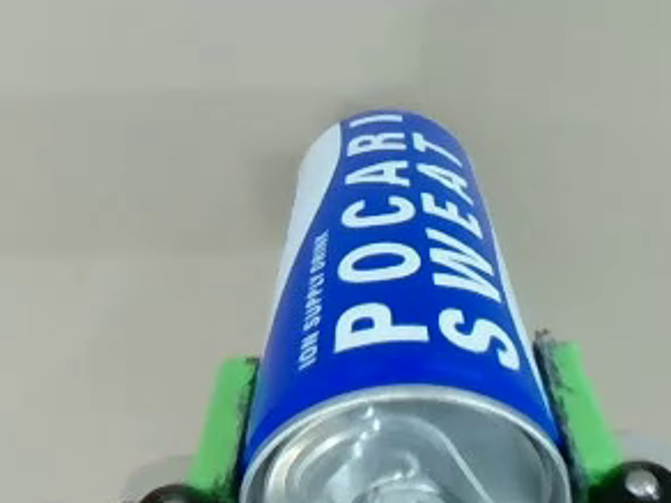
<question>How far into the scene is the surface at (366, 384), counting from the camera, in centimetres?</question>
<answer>11.8 centimetres.</answer>
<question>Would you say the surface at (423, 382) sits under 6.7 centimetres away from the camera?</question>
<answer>No.</answer>
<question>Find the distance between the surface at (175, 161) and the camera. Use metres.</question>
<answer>0.264 metres.</answer>
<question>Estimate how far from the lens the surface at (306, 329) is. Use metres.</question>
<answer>0.140 metres.</answer>
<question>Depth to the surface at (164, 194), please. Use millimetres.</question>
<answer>268 millimetres.</answer>
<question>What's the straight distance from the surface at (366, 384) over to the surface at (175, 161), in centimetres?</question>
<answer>16.3 centimetres.</answer>
